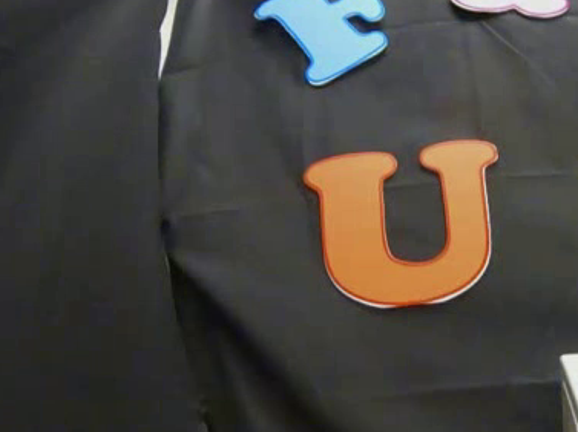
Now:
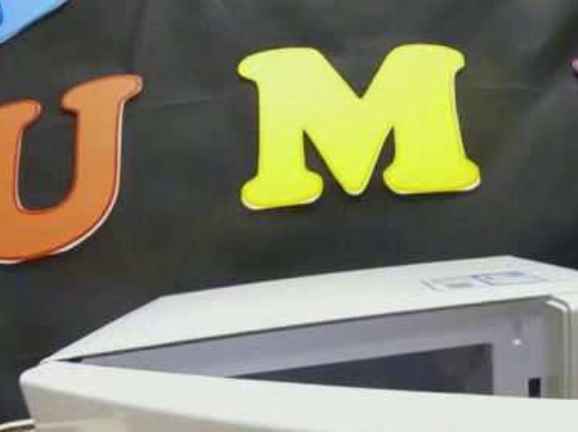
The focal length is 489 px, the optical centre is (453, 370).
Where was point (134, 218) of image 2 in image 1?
[495, 275]
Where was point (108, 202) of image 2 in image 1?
[482, 262]
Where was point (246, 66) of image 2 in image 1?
out of view
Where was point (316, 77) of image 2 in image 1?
out of view
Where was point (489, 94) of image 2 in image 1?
out of view
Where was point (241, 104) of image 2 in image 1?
out of view
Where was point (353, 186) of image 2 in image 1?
out of view
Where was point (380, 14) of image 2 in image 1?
out of view
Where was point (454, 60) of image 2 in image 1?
out of view
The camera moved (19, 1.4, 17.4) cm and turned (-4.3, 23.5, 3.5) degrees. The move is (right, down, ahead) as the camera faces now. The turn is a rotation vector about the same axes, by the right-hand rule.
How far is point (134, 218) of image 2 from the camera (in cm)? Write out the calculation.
Same point in image 1: (495, 275)
Lens distortion: too large to triangulate
Depth ~ 49.7 cm
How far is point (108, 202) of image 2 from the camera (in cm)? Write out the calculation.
Same point in image 1: (482, 262)
Lens distortion: too large to triangulate
Depth ~ 47.6 cm
